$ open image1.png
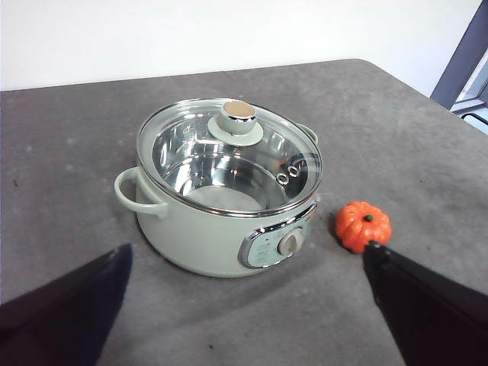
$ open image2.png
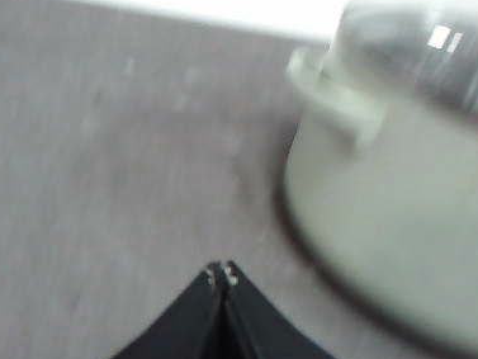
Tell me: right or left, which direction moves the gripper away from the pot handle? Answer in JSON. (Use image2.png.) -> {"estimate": "left"}
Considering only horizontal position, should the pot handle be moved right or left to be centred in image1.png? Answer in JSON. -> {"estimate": "right"}
